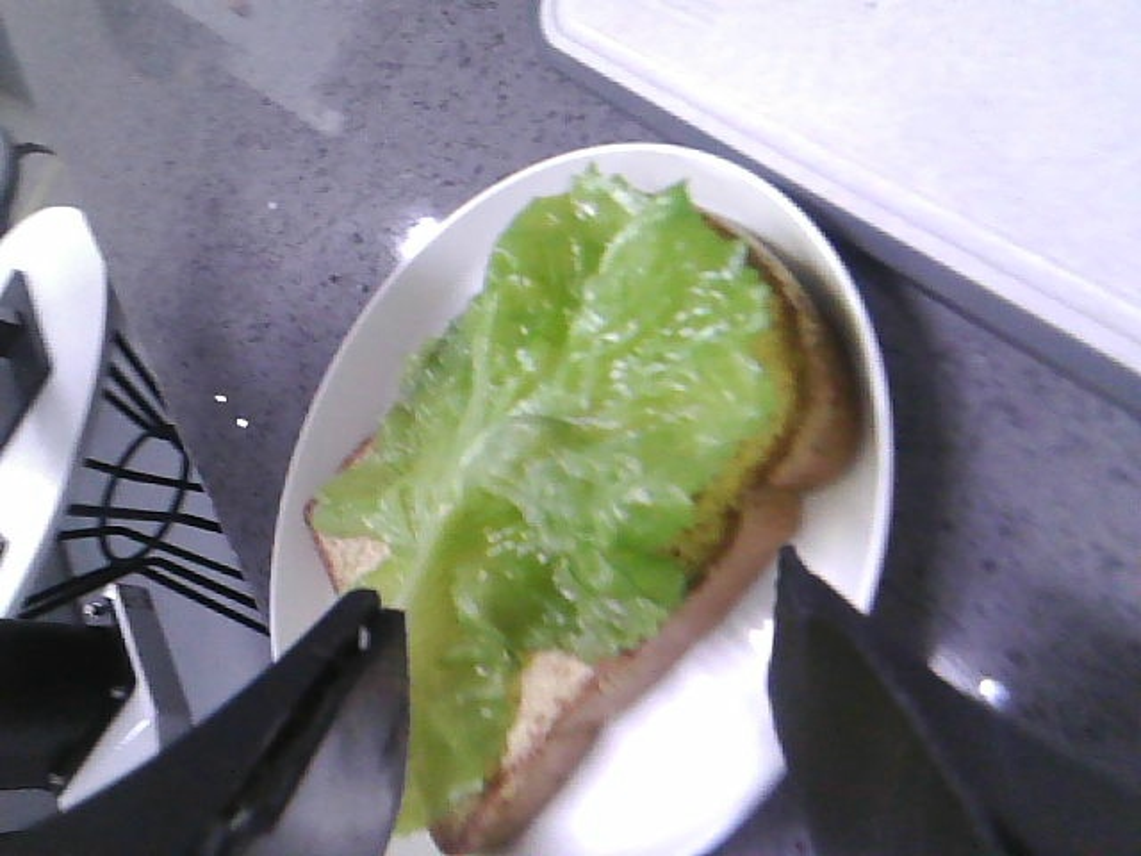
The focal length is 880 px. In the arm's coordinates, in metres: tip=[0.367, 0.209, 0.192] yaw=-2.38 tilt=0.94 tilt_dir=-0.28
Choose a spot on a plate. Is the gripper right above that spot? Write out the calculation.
Plate: pixel (683, 765)
Where the gripper would land: (803, 692)
Error right in the picture ≈ -0.027 m
Error up in the picture ≈ -0.013 m
Picture right, in the arm's axes = (cos(yaw), sin(yaw)) = (cos(-2.38), sin(-2.38)) = (-0.724, -0.690)
Picture up, in the arm's axes = (-sin(yaw), cos(yaw)) = (0.690, -0.724)
Move = error right × picture right + error up × picture up = -0.027 × (-0.724, -0.690) + (-0.013) × (0.690, -0.724) = (0.011, 0.028) m
Target = tip + move = (0.367, 0.209) + (0.011, 0.028) = (0.378, 0.237) m
Distance to move = √(0.011² + 0.028²) = 0.030 m
Lined up (within 0.02 m)? 0.030 ≥ 0.02, so no
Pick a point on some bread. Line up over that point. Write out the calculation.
Bread: pixel (567, 696)
Where the gripper would land: (803, 692)
Error right in the picture ≈ -0.045 m
Error up in the picture ≈ 0.000 m
Picture right, in the arm's axes = (cos(yaw), sin(yaw)) = (cos(-2.38), sin(-2.38)) = (-0.724, -0.690)
Picture up, in the arm's axes = (-sin(yaw), cos(yaw)) = (0.690, -0.724)
Move = error right × picture right + error up × picture up = -0.045 × (-0.724, -0.690) + 0.000 × (0.690, -0.724) = (0.033, 0.031) m
Target = tip + move = (0.367, 0.209) + (0.033, 0.031) = (0.400, 0.240) m
Distance to move = √(0.033² + 0.031²) = 0.045 m
Lined up before the move (within 0.02 m)? 0.045 ≥ 0.02, so no
